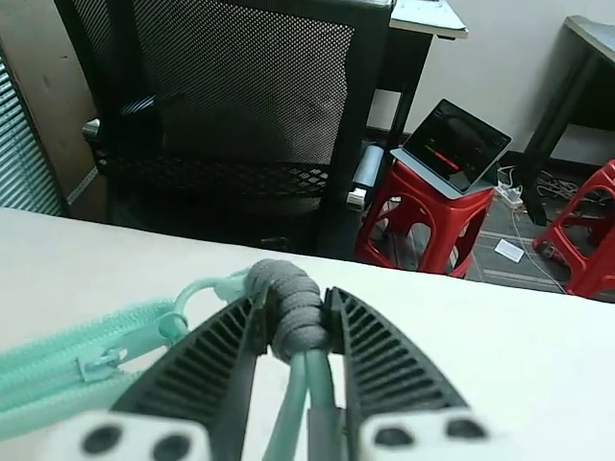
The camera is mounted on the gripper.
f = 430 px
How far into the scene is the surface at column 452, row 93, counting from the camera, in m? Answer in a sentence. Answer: It's about 2.240 metres away.
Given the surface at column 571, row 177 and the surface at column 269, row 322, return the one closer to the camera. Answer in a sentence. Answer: It looks like the surface at column 269, row 322 is nearer.
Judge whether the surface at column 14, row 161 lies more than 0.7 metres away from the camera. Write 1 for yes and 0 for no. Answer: 1
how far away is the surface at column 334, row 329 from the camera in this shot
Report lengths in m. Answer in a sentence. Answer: The camera is 0.130 metres from the surface at column 334, row 329.
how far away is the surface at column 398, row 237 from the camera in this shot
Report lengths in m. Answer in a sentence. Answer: It's roughly 1.632 metres from the lens.
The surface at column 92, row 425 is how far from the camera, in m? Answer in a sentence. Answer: It's 0.076 metres away.
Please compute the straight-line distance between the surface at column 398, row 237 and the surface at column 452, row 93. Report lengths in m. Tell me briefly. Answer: About 1.029 metres apart.
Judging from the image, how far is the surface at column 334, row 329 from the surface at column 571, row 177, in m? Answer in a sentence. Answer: The distance is about 2.603 metres.
